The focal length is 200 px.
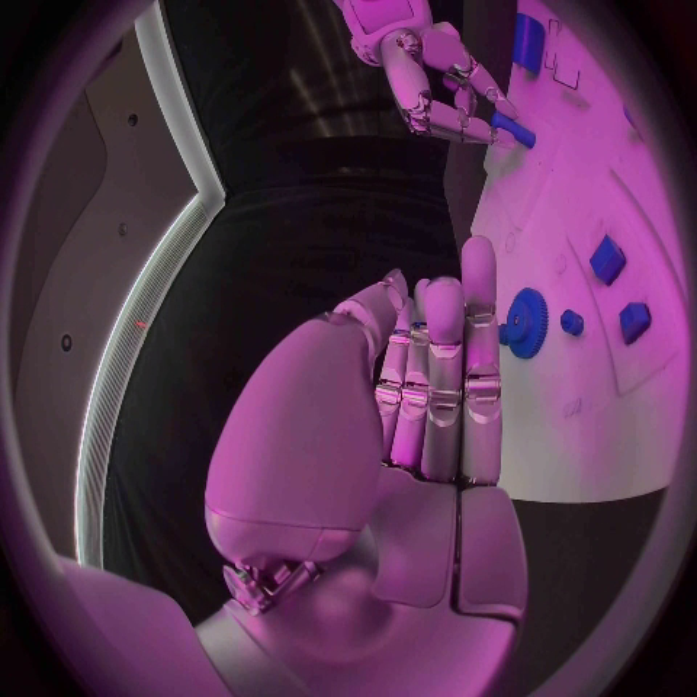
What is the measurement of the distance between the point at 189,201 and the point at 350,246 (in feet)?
4.647

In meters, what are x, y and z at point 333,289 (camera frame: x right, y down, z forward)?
(-0.069, -0.188, 0.765)

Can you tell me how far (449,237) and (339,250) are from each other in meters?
0.509

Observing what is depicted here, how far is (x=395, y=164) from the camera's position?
2.965 ft

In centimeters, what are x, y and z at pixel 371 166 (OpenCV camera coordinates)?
(11.9, -85.2, 95.5)

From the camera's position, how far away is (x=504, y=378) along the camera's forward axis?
8.28 inches

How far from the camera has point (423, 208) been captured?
2.787ft

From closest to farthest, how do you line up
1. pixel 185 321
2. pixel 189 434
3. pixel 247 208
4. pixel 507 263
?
pixel 507 263
pixel 189 434
pixel 185 321
pixel 247 208

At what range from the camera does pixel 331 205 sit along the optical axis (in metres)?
0.948

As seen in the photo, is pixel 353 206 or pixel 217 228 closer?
pixel 353 206

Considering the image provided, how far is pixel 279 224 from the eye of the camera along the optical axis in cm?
97.8

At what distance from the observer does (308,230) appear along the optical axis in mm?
910

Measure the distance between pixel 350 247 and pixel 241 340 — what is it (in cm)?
57.7

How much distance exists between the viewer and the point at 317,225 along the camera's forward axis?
91.1 cm

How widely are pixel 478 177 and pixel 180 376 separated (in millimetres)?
1304

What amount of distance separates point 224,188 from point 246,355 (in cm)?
149.9

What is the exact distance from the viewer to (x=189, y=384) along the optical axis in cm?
76.0

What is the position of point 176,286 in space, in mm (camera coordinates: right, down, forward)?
(-1244, -354, 1047)

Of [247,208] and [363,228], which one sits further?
[247,208]

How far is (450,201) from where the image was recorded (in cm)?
53.0

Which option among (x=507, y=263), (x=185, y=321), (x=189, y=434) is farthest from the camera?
(x=185, y=321)

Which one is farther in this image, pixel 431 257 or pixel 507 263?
pixel 431 257

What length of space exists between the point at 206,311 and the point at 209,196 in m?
1.034
